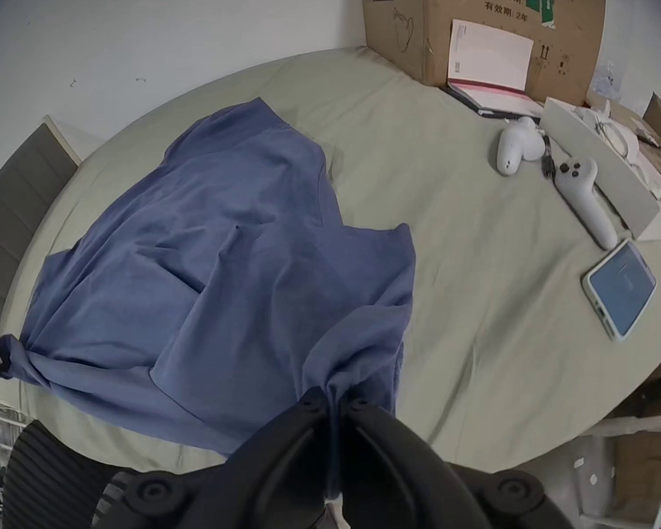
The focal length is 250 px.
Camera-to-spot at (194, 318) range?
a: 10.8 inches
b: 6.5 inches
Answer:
b
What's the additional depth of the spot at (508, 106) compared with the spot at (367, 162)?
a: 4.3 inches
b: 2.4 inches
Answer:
b
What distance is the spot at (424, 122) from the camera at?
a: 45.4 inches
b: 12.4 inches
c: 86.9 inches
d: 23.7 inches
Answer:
b
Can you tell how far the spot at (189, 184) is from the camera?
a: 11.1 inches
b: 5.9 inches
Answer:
a
